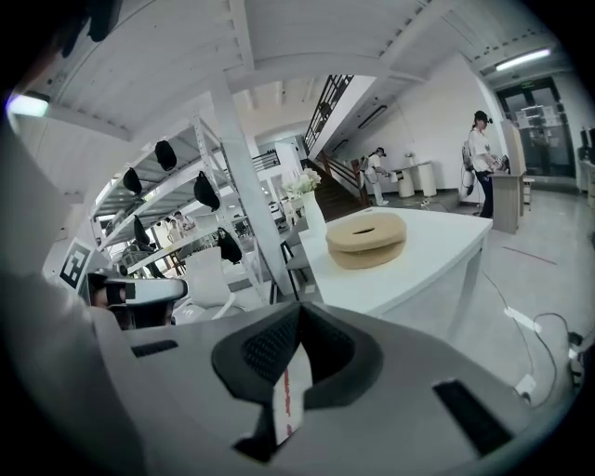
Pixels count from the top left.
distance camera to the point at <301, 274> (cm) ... 169
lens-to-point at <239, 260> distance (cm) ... 97
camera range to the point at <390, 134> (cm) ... 288
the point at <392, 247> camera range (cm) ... 31
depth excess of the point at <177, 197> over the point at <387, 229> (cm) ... 70
